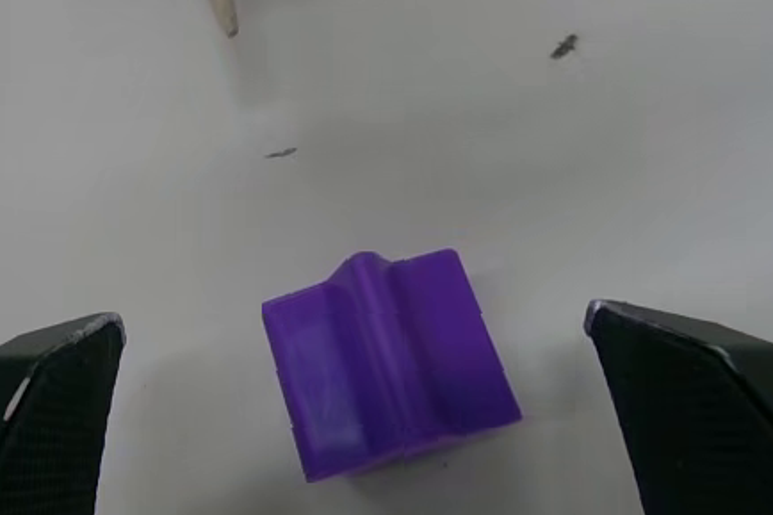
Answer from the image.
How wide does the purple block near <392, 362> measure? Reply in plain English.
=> For the purple block near <392, 362>, the width is 30 mm.
